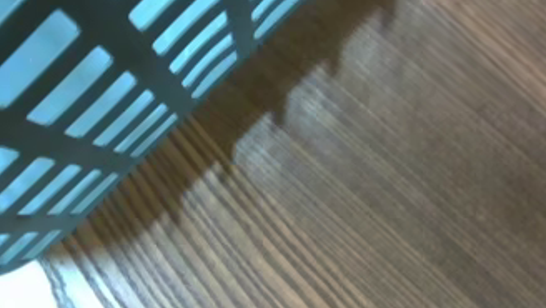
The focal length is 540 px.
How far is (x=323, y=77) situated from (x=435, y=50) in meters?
0.054

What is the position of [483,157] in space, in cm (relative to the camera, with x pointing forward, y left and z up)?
(26.5, -9.7, -0.2)

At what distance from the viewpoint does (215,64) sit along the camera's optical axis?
0.716ft

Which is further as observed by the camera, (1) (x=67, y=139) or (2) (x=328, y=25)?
(2) (x=328, y=25)

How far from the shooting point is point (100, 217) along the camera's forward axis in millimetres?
277

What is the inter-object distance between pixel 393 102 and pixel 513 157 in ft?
0.196

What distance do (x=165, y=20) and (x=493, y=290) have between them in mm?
193

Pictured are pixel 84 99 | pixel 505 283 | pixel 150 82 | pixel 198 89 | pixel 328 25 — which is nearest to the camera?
pixel 84 99

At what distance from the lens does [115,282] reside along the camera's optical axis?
10.60 inches

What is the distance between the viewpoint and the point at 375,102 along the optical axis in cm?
27.4

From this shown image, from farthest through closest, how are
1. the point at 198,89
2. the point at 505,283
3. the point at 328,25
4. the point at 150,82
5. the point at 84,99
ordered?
the point at 328,25
the point at 505,283
the point at 198,89
the point at 150,82
the point at 84,99

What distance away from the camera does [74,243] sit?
0.903 feet

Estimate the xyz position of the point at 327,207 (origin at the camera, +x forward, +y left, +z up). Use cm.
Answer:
(26.7, -2.6, -2.6)

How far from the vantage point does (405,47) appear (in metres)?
0.278

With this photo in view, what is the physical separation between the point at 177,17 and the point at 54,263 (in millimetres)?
178

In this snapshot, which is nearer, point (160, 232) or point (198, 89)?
point (198, 89)

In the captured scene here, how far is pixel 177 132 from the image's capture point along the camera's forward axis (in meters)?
0.281

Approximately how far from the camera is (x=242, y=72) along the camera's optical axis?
28.3 cm

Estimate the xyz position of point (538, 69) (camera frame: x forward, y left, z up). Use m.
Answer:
(0.270, -0.122, 0.039)

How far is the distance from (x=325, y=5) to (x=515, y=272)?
157mm

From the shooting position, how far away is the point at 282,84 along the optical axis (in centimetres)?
28.0

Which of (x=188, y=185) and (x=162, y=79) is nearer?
(x=162, y=79)

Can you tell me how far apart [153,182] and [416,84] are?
139mm
